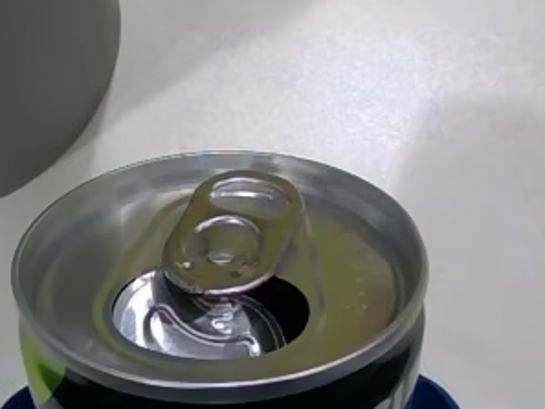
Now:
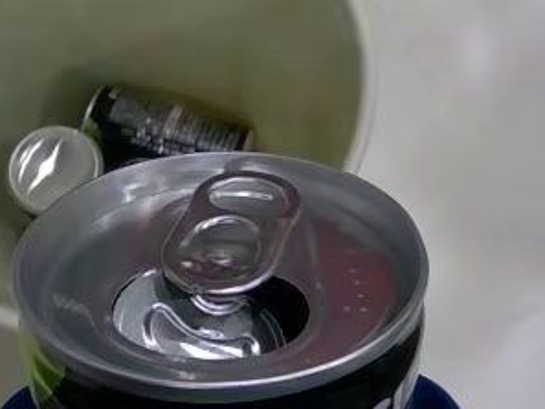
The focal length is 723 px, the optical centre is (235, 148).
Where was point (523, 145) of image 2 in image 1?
out of view
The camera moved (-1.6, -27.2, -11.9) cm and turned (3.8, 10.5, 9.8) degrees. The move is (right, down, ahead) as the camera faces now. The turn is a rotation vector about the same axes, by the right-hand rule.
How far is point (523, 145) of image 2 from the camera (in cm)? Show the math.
Same point in image 1: out of view, so can't triangulate
Depth by eye ≈ 51.1 cm
